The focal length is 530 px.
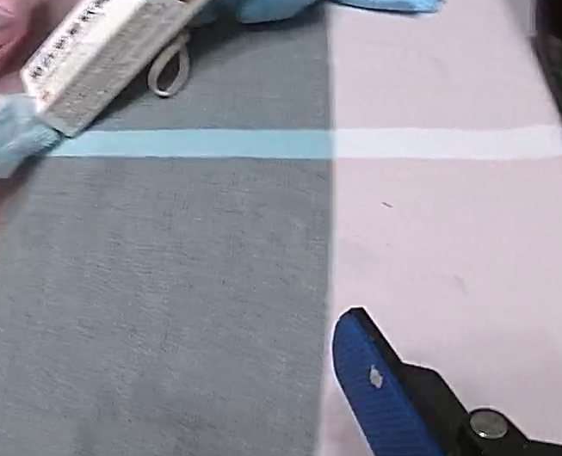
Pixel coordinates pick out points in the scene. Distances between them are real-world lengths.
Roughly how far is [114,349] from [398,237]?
0.118m

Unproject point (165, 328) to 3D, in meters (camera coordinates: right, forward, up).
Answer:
(-0.043, 0.197, -0.039)

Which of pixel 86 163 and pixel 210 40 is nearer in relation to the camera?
pixel 86 163

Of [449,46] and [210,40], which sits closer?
[449,46]

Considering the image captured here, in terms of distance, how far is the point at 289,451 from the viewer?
0.172 metres

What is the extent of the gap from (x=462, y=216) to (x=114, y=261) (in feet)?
0.469

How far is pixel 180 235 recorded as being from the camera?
215mm

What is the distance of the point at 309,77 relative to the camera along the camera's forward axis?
0.800ft

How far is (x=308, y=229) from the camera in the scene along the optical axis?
20.9 cm

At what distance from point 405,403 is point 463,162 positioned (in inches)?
5.77

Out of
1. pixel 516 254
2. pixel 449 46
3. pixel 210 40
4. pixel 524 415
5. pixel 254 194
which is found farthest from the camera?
pixel 210 40

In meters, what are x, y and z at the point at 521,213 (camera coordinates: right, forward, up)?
(0.098, 0.199, 0.003)

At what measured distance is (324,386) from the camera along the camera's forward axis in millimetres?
181

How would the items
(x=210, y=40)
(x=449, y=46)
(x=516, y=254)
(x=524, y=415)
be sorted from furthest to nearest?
(x=210, y=40), (x=449, y=46), (x=516, y=254), (x=524, y=415)

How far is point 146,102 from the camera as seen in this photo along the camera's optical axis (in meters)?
0.251

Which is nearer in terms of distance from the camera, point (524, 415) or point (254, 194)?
point (524, 415)

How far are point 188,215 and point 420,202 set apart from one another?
0.313ft

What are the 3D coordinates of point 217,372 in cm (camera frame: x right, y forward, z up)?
(-2.1, 18.7, -5.3)

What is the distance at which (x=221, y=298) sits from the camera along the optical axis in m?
0.200

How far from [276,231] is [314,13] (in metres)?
0.127

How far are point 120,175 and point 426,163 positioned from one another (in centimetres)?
13.6

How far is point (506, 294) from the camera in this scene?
0.186m

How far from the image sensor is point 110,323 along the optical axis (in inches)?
7.89
